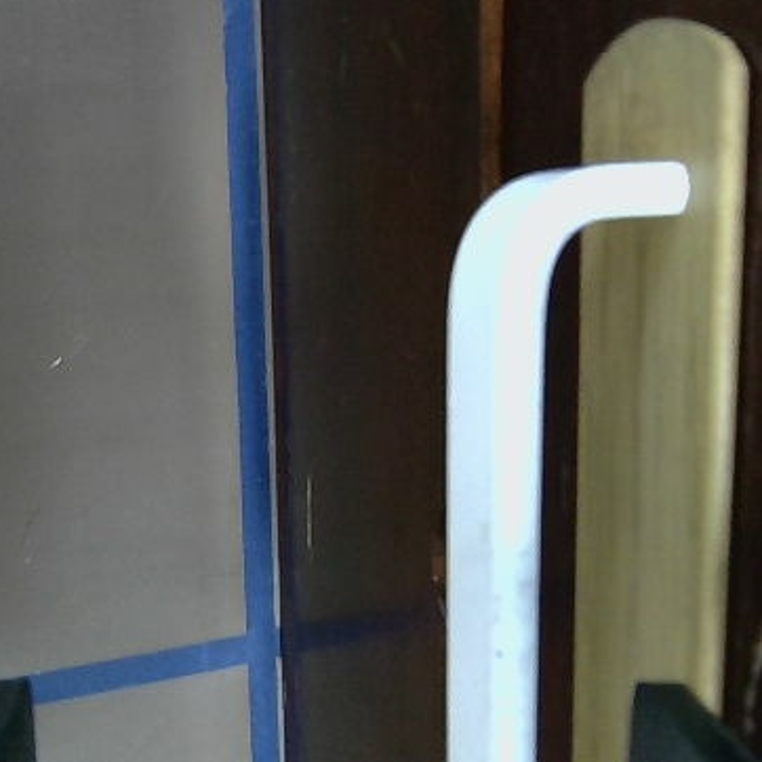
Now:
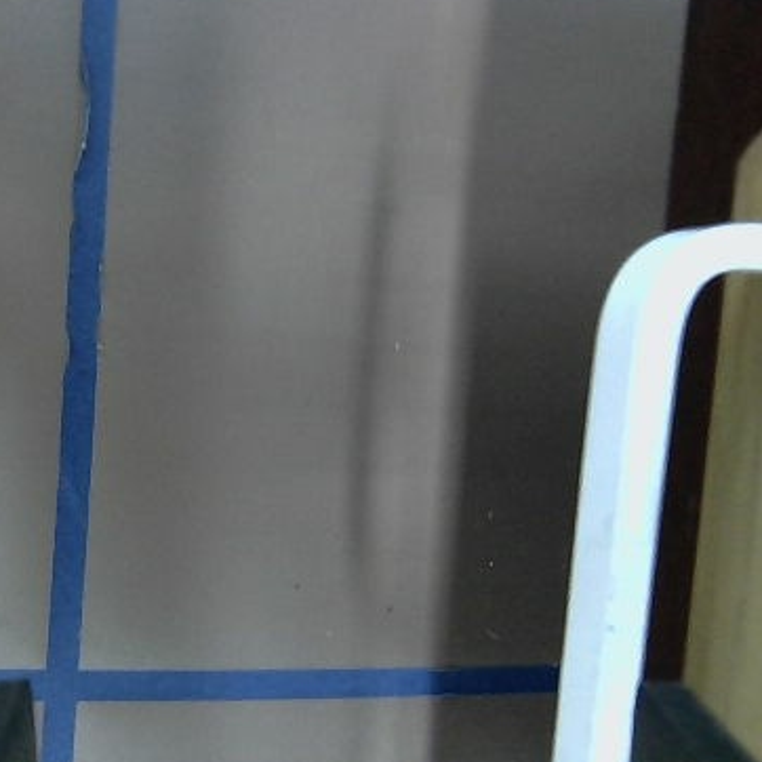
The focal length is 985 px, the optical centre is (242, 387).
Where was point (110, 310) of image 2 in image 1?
out of view
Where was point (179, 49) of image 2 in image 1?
out of view
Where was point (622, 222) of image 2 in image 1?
[56, 140]
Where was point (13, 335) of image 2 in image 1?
out of view
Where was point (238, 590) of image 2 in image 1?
out of view
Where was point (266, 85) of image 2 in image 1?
out of view
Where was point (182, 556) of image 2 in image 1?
out of view
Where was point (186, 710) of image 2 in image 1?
out of view
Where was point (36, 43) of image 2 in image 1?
out of view
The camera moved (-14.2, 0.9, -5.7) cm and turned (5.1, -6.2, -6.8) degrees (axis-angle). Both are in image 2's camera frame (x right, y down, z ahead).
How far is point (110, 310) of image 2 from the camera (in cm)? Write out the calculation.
In image 1: out of view, so can't triangulate
Depth ≈ 30.0 cm
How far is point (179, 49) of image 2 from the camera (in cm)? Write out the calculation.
In image 1: out of view, so can't triangulate
Depth ≈ 29.6 cm
